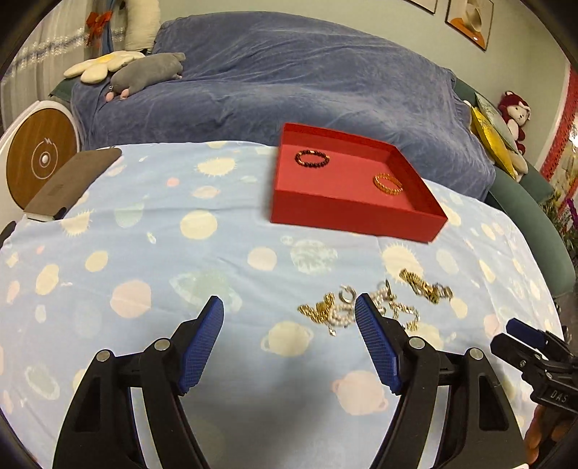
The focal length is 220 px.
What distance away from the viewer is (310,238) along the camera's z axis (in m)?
0.259

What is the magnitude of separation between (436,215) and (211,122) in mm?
783

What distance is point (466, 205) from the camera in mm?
417

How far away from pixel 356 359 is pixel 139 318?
0.645 ft

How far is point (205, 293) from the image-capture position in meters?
0.192

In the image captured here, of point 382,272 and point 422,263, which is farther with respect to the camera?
point 422,263

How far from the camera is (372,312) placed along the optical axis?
0.095 m

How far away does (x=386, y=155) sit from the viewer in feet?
1.396

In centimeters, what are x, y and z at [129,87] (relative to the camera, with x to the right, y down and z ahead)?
(-73.0, -70.7, 62.6)

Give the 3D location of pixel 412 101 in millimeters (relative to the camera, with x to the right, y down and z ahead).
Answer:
(699, -810, 952)

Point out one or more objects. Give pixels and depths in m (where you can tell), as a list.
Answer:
- dark bead bracelet (313, 158)
- gold bracelet (387, 183)
- red tray (356, 213): 0.252 m
- planet-print cloth (145, 253): 0.206 m

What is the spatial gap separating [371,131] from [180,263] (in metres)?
0.826

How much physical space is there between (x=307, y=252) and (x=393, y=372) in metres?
0.184

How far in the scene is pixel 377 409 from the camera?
0.458 feet

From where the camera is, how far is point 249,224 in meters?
0.259

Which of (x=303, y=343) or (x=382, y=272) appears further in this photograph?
(x=382, y=272)

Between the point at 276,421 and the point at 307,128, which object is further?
the point at 307,128

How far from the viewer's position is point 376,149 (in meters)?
0.418
